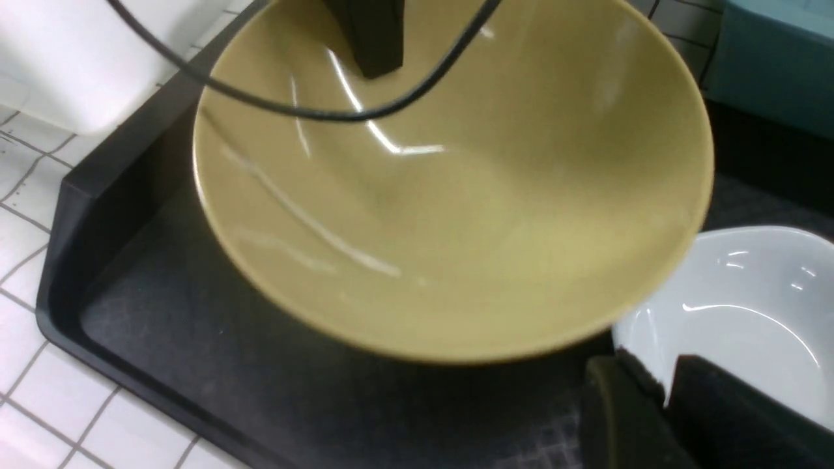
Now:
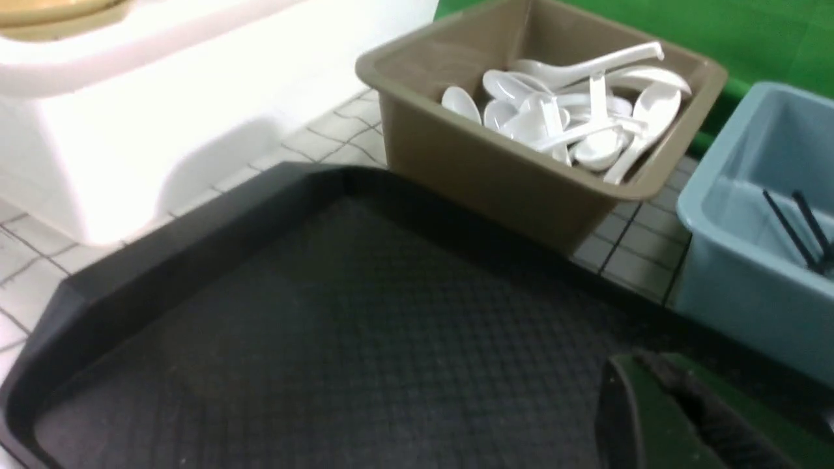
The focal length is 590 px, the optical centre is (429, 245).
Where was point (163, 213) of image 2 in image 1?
[150, 83]
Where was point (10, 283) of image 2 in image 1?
[22, 186]
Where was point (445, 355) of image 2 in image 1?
hidden
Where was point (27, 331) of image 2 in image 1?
[49, 233]
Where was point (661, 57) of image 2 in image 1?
out of view
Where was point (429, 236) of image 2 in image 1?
hidden
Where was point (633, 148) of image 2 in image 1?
out of view
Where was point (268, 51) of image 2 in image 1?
out of view
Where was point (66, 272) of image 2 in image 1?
[70, 167]
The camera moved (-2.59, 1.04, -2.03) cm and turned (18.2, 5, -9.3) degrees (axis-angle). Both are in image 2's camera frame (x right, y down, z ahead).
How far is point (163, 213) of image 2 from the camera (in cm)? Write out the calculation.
Match in image 1: (150, 83)
Lens distortion: small
With the camera's turn undone = (150, 83) rotated by (-18.2, -5, 9.3) degrees = (114, 224)
Parallax in x = 114 - 163 = -49 px
Pixels from centre = 114 - 429 = -315 px
Depth = (focal length * move right - pixels from centre * move ahead) / parallax = (590 * (-2.59) - (-315) * (-2.03)) / (-49) = (-1528.1 - 639.45) / (-49) = -2167.55 / (-49) = 44.2 cm
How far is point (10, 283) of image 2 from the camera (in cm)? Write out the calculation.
Match in image 1: (22, 186)
Lens distortion: small
With the camera's turn undone = (22, 186) rotated by (-18.2, -5, 9.3) degrees = (-59, 302)
Parallax in x = -59 - 10 = -69 px
Pixels from centre = -59 - 429 = -488 px
Depth = (focal length * move right - pixels from centre * move ahead) / parallax = (590 * (-2.59) - (-488) * (-2.03)) / (-69) = (-1528.1 - 990.64) / (-69) = -2518.74 / (-69) = 36.5 cm
